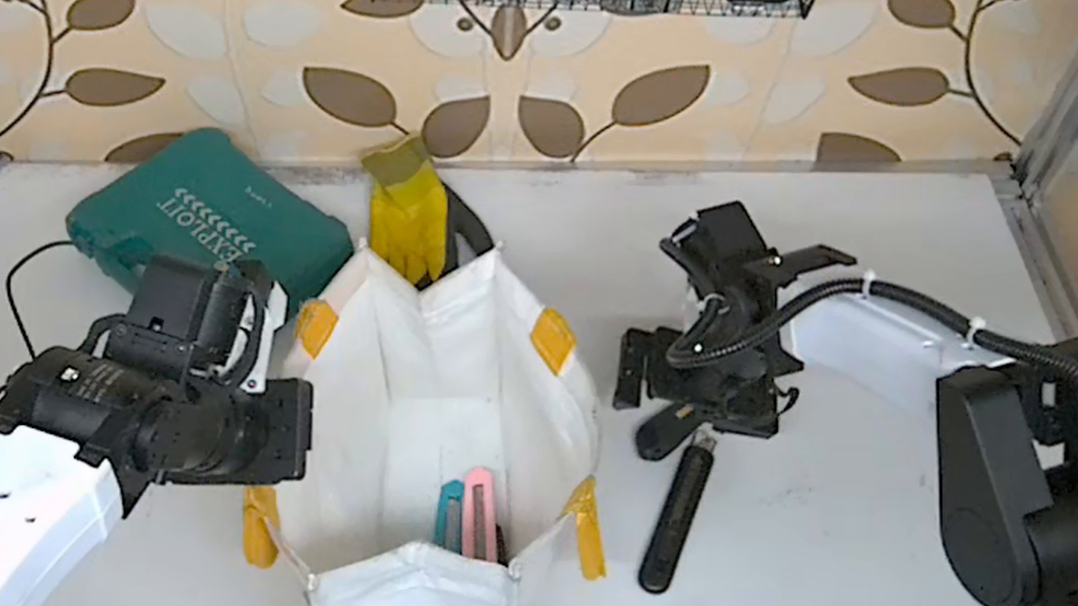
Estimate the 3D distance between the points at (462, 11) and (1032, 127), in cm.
64.2
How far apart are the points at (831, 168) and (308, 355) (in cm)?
72.5
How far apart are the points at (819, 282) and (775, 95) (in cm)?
50.7
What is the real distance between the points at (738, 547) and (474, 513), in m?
0.23
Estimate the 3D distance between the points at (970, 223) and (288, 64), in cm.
74.7
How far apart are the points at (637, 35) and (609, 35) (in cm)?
2.8
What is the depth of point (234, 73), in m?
1.17
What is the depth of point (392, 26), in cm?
112.1
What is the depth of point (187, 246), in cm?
109.7
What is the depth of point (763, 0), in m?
0.91
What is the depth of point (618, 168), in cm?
123.2
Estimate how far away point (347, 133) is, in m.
1.23
